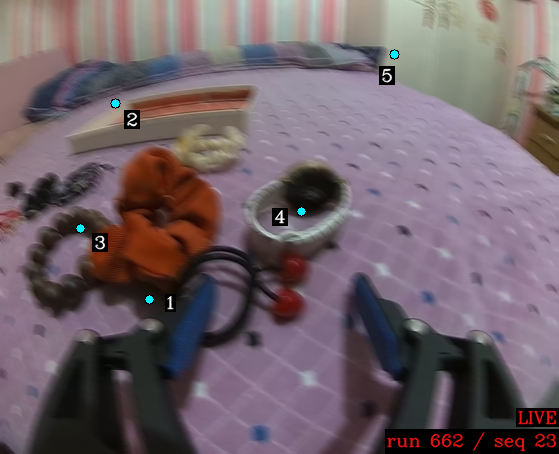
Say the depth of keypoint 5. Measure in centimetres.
104.9 cm
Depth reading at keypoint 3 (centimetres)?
15.3 cm
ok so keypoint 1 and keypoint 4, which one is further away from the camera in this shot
keypoint 4
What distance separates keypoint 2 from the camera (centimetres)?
67.6 cm
